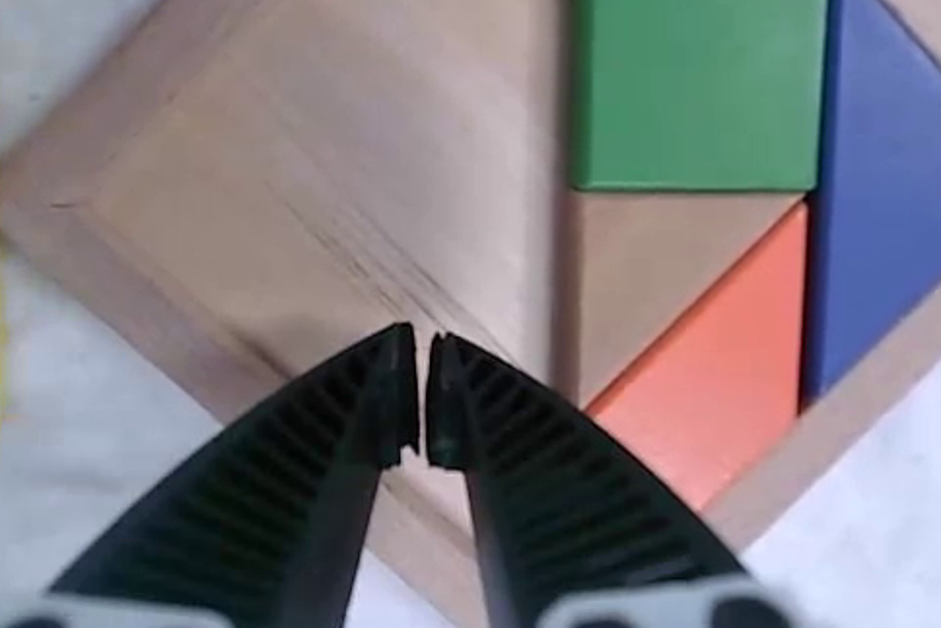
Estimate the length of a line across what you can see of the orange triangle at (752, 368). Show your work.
Actual size ≈ 2.4 cm
Opposite edges: (694, 306), (796, 415)
Size in pixels = √((796 − 694)² + (415 − 306)²) = 149 px
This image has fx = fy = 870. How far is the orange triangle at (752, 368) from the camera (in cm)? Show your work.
Distance = focal length × actual size ÷ size in pixels = 870 × 2.4 ÷ 149 = 14.0 cm
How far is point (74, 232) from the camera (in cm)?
12.8
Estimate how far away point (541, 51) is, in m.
0.131
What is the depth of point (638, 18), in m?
0.124
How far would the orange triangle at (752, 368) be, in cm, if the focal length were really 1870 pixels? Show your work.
Distance = focal length × actual size ÷ size in pixels = 1870 × 2.4 ÷ 149 = 30.1 cm
